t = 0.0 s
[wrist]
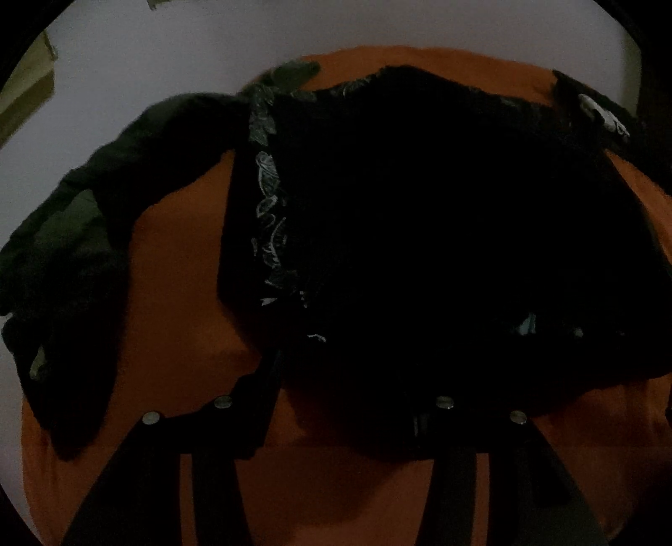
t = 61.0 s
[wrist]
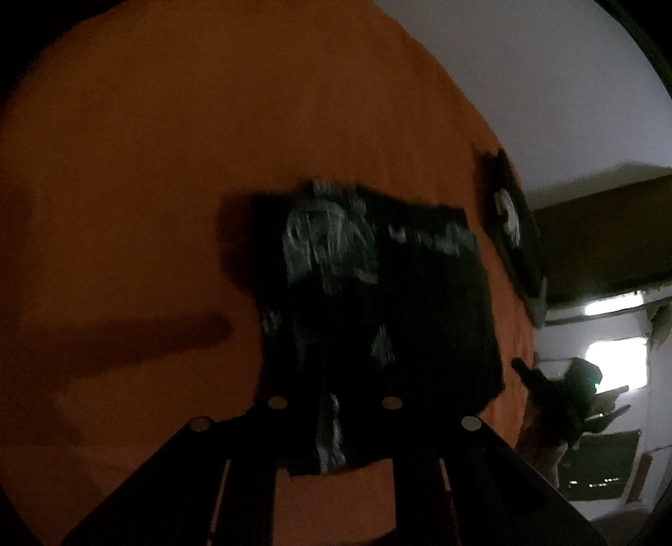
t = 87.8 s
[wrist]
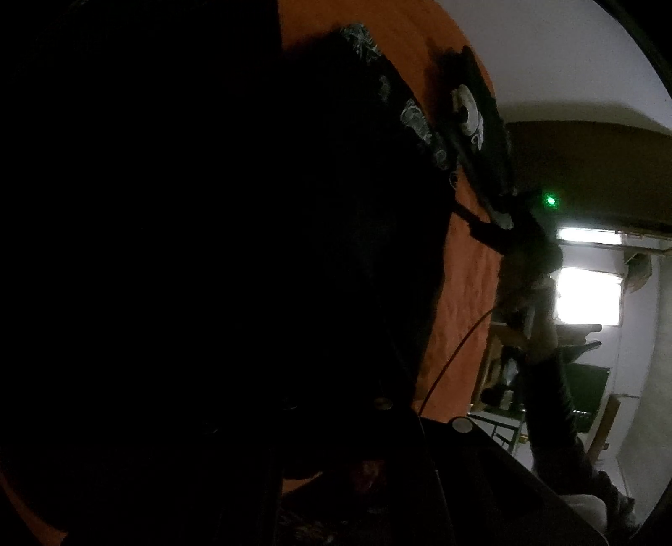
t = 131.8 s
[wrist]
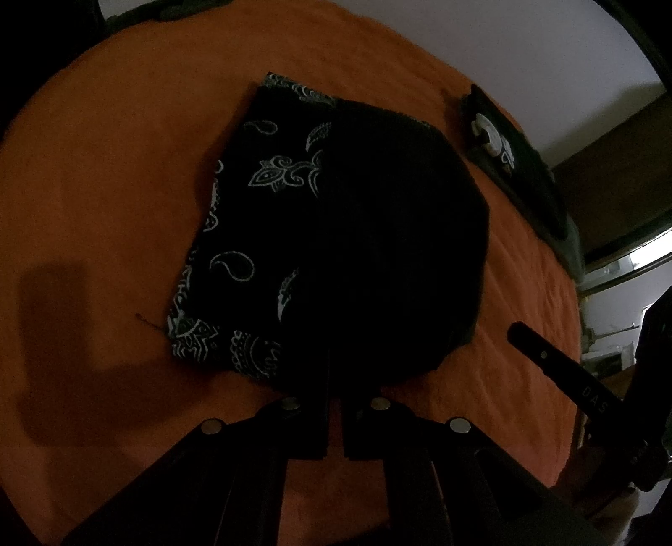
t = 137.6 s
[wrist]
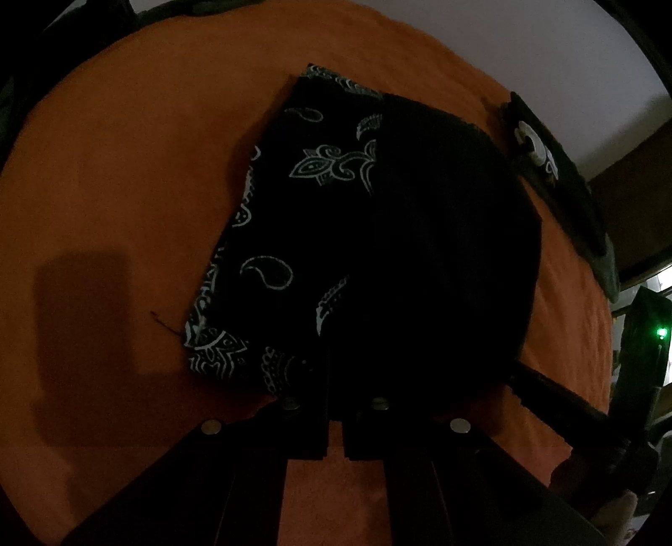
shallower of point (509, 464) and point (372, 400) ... Point (509, 464).
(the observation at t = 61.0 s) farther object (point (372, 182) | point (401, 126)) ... Point (401, 126).
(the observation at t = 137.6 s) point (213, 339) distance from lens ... 0.114 m.
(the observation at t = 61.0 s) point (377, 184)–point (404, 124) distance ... 0.143 m.
